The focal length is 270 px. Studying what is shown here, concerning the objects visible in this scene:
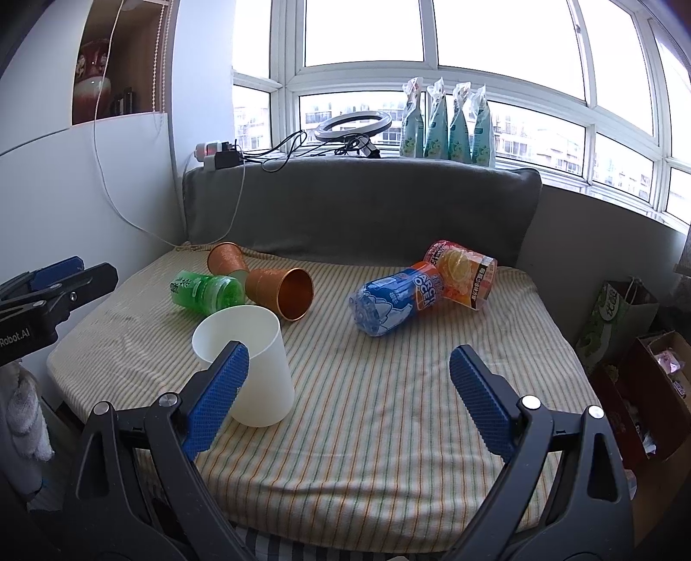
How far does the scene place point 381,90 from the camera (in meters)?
1.056

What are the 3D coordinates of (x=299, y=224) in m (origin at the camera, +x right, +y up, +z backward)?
(-0.104, 0.106, -0.565)

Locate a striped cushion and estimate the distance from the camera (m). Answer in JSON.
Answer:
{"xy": [389, 410], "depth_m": 0.228}

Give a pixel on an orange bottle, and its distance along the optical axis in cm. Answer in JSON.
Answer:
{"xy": [462, 274], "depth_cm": 33.8}

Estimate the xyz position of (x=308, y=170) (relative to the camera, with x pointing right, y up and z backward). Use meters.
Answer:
(-0.078, 0.210, -0.512)

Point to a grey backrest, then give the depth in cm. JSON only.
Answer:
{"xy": [367, 207], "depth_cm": 52.1}

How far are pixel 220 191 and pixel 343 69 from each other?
0.944 metres

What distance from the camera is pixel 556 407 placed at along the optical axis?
18.5 cm

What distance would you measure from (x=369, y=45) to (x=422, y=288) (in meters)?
1.281

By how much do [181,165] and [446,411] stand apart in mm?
834

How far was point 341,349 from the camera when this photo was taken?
0.314 metres

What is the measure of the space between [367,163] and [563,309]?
23.17 inches

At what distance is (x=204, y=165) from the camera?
1.832 feet

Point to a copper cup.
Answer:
[283, 291]

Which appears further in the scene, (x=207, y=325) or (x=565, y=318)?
(x=565, y=318)

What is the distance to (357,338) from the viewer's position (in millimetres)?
331

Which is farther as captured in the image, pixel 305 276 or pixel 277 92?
pixel 277 92

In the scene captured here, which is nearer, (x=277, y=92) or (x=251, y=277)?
(x=251, y=277)

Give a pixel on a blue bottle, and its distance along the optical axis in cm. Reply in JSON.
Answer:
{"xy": [389, 302], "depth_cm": 30.5}

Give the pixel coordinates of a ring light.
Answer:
(352, 125)

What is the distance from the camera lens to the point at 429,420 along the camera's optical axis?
0.701ft

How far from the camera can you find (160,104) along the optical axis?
48.2 cm

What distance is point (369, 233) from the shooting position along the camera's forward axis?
0.542 meters
